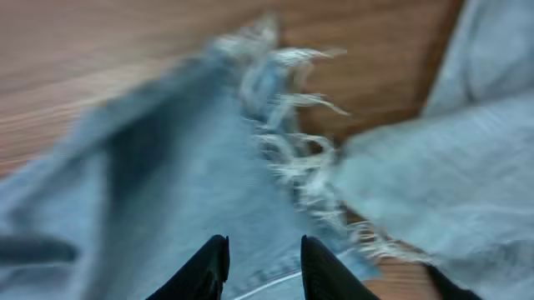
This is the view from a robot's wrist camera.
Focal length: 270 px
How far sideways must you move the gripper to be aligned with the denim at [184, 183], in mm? That's 46 millimeters to the left.
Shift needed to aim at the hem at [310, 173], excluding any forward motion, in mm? Approximately 22 millimeters to the right and 6 millimeters up.
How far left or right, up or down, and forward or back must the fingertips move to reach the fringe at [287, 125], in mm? Move 11 millimeters to the right, 26 millimeters up and 54 millimeters forward.
